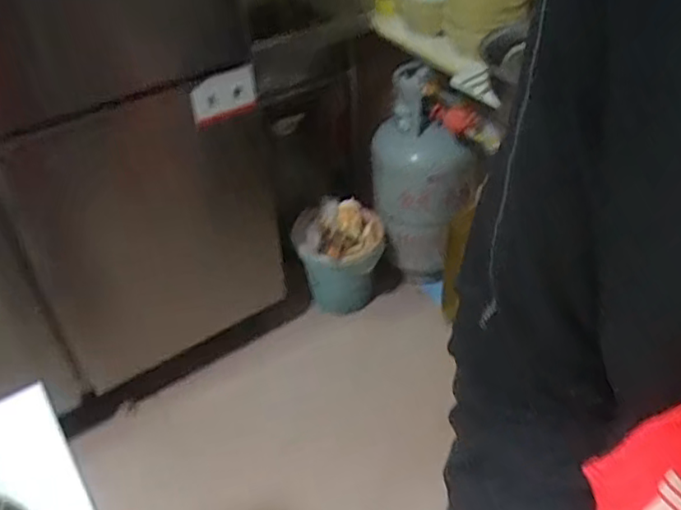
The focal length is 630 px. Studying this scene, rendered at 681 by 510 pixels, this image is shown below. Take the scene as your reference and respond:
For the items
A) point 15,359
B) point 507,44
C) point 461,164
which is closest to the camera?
point 507,44

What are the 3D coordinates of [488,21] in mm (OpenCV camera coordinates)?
(380, -597, 1611)

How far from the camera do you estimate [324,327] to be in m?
1.77

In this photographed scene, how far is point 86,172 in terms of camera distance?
120.6 cm

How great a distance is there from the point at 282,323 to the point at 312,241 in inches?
10.26

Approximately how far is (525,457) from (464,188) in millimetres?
1462

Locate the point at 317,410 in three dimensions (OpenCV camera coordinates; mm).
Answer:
(-58, 402, 1625)

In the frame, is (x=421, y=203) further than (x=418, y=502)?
Yes

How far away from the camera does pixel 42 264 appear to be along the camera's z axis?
1.29 meters

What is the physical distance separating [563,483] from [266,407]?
1.37 metres

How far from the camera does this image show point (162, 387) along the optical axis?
1.66m

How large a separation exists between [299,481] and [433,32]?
118.0 cm

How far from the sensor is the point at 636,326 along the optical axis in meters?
0.33

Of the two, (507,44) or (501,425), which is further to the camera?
(507,44)

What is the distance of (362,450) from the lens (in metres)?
1.57

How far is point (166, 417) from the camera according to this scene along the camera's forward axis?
1.57 m

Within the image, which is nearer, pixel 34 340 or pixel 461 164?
pixel 34 340

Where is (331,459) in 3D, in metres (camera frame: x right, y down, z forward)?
(-0.021, 0.502, 1.547)

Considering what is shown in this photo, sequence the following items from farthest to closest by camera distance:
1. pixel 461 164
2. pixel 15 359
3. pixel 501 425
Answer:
pixel 461 164
pixel 15 359
pixel 501 425

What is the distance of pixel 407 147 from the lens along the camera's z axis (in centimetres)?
165.2

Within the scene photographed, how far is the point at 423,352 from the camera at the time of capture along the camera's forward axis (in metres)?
1.74

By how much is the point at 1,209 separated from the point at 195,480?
0.74 m

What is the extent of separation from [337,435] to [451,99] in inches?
35.21
